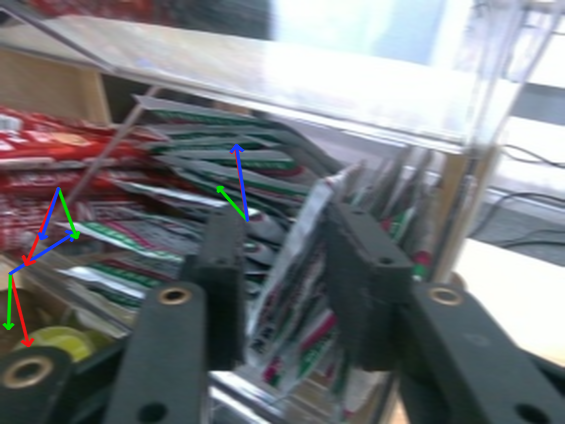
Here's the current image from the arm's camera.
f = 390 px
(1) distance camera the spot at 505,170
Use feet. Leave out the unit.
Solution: 5.9
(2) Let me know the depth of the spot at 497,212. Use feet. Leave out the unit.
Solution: 5.3
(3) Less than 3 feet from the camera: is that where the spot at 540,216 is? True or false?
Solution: false
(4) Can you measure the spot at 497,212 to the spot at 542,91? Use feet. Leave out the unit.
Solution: 1.6
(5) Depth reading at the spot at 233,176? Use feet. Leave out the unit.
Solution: 0.5
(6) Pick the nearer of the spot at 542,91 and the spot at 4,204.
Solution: spot at 4,204
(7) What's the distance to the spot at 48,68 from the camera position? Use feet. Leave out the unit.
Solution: 0.8
